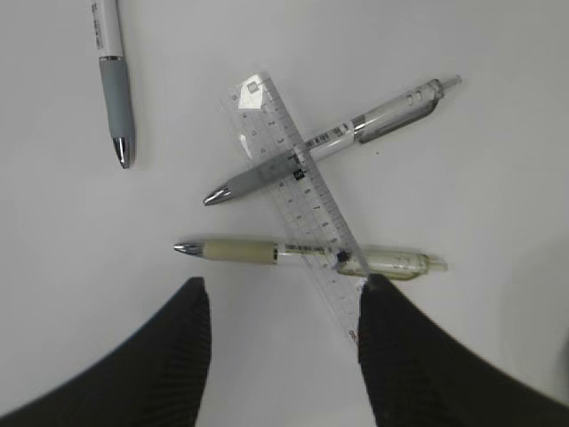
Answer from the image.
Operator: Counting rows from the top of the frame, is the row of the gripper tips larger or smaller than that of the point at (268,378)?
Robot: smaller
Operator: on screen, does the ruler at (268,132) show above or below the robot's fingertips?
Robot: above
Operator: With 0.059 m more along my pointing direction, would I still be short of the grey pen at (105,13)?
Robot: yes
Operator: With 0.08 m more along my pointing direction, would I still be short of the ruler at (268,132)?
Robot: yes
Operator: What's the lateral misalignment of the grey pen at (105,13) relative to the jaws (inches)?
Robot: 3.3 left
